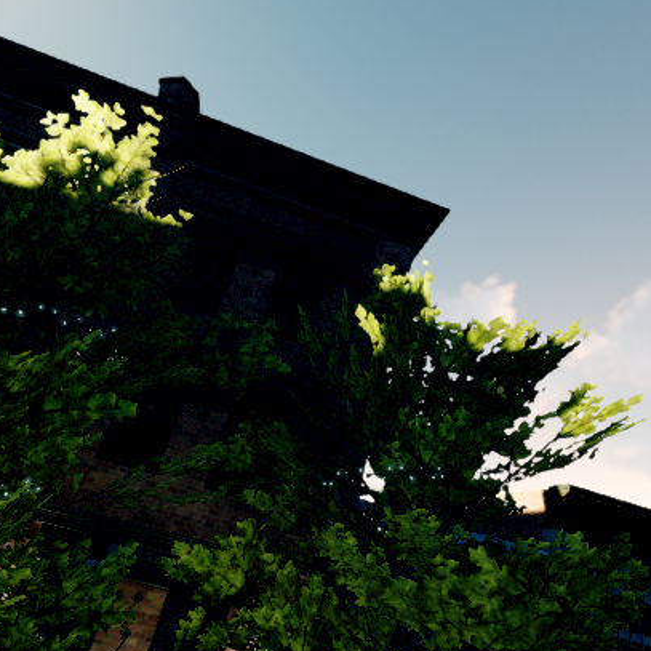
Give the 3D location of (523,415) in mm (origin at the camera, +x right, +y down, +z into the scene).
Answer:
(3031, 1382, 7585)

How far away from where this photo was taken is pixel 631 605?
5391mm

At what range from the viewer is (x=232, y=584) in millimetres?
4897

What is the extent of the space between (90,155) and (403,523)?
16.0ft

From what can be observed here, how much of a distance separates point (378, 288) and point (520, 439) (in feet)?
9.60

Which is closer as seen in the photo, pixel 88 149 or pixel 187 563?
pixel 187 563

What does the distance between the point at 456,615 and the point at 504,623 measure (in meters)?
0.42

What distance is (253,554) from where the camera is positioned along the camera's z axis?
4996 mm

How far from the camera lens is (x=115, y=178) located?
573cm

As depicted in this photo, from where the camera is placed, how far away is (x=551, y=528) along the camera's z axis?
11081mm

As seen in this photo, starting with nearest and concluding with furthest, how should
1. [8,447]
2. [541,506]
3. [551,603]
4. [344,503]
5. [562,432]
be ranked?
[551,603], [8,447], [562,432], [344,503], [541,506]

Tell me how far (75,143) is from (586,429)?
5.81 metres

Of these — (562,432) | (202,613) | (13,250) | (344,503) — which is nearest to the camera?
(562,432)

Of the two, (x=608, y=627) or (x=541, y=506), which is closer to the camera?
(x=608, y=627)

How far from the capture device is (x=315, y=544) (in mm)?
6070

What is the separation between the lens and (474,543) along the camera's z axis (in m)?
6.50

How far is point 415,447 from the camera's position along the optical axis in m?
5.26

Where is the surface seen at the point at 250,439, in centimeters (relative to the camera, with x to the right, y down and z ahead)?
(-101, 157, 695)

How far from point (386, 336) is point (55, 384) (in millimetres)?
2998

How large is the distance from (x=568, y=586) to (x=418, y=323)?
3622mm

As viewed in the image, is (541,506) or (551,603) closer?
(551,603)

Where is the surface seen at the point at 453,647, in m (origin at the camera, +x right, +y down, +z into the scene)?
(1.16, 2.90, 4.40)

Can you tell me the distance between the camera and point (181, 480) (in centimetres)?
862
